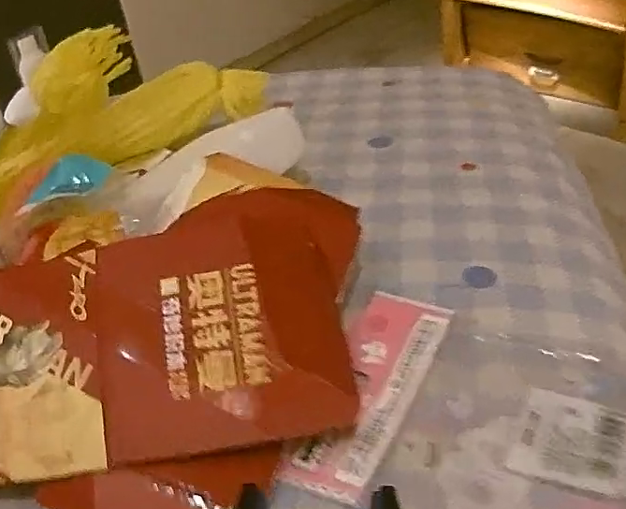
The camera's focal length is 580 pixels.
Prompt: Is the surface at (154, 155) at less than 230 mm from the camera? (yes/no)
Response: no

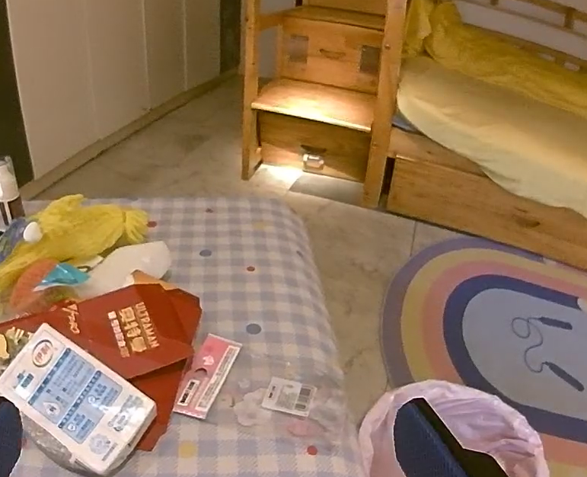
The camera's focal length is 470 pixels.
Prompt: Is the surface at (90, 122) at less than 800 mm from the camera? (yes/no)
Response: no

